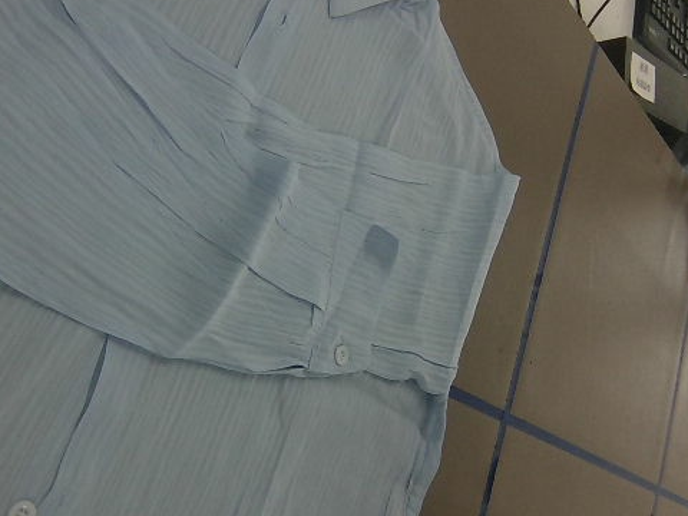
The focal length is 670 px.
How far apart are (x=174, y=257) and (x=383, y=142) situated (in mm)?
188

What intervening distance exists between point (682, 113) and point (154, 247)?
37.08 inches

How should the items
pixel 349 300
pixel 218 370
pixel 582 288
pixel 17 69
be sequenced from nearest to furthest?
1. pixel 17 69
2. pixel 218 370
3. pixel 349 300
4. pixel 582 288

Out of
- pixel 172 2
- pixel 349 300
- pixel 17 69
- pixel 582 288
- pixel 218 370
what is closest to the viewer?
pixel 17 69

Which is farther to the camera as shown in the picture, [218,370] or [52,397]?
[218,370]

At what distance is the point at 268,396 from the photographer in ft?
1.332

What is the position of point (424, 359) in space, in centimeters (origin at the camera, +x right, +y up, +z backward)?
(6.0, -7.5, -49.8)

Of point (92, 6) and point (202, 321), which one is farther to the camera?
point (202, 321)

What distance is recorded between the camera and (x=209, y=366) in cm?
37.5

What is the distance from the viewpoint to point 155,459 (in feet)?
1.149

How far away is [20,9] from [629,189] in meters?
0.688

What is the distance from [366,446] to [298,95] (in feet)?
0.802

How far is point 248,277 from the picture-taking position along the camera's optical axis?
15.21 inches

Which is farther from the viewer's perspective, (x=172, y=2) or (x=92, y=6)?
(x=172, y=2)

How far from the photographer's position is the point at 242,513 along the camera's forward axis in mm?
395

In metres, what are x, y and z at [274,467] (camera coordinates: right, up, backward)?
(-0.043, -0.129, -0.411)

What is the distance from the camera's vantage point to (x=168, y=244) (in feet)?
1.146

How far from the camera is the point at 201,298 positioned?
36.5cm

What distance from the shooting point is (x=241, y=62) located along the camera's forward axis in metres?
0.381

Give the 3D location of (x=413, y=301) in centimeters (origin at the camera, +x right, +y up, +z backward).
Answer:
(5.1, -3.2, -49.7)

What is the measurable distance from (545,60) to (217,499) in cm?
48.9

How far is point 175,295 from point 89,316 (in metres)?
0.049

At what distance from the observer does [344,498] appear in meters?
0.457
